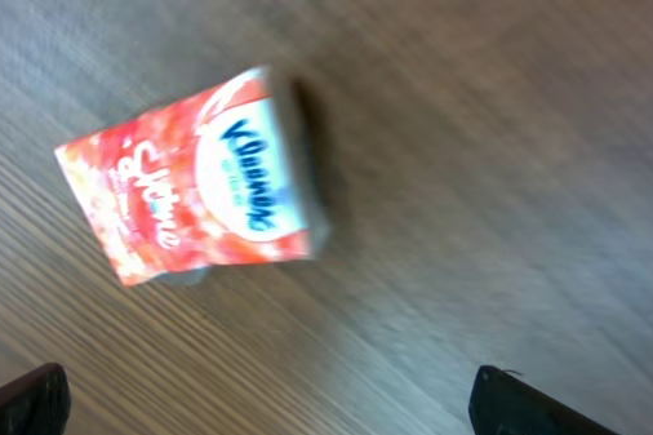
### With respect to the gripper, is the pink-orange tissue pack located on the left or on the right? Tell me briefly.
Left for the pink-orange tissue pack.

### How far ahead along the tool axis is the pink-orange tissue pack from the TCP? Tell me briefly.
Around 37 millimeters to go.

